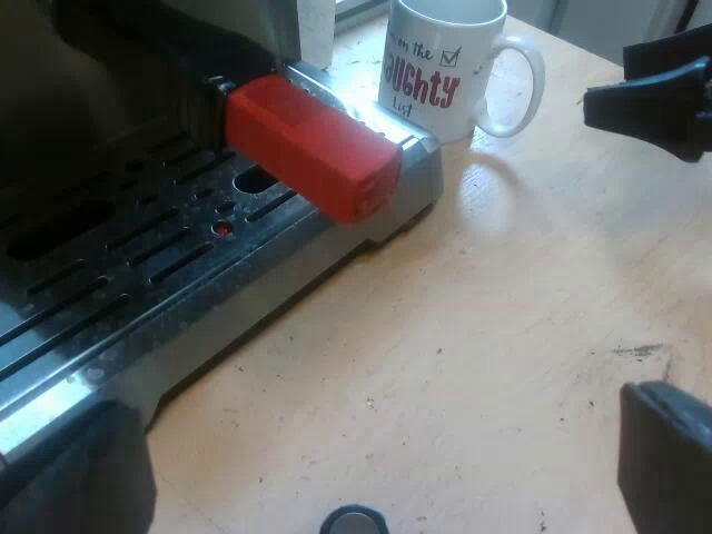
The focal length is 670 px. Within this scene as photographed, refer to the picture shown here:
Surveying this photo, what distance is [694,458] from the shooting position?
0.095m

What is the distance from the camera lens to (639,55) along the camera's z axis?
0.416m

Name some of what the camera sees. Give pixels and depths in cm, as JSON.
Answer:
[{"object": "white mug", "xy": [445, 67], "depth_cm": 45.9}]

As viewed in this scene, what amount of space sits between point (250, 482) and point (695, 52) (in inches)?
13.37

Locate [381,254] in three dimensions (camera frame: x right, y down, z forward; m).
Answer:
(0.010, -0.018, 0.416)

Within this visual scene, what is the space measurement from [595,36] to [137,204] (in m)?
1.152

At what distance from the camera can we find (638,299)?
41.7 cm

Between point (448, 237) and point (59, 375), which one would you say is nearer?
point (59, 375)

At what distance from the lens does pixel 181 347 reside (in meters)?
0.304

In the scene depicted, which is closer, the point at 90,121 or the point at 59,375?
the point at 59,375

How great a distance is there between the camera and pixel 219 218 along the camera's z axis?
34.0cm

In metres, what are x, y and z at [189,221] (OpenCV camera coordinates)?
(-0.087, -0.031, 0.337)

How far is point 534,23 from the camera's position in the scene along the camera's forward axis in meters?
1.298

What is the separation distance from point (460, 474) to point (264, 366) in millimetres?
112

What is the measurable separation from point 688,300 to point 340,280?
0.709 ft

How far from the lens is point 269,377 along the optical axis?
34.5cm

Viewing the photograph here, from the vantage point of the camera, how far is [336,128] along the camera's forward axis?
0.569 feet

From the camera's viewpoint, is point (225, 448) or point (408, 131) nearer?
point (225, 448)
